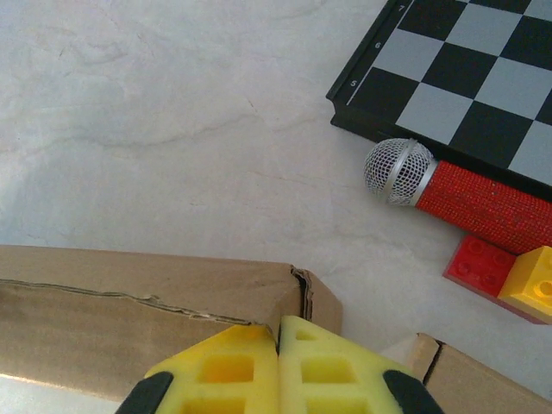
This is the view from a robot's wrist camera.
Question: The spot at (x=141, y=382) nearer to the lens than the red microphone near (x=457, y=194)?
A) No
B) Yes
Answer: B)

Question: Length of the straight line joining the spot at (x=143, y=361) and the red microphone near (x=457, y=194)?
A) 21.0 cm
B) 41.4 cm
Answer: A)

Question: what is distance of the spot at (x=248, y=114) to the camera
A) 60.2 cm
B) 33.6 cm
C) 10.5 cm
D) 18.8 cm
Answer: B)

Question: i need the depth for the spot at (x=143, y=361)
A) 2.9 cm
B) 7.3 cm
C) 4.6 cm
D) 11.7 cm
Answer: D)

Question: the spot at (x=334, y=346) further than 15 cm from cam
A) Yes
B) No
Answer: B)

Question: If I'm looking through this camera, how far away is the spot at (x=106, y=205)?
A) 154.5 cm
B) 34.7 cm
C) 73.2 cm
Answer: B)

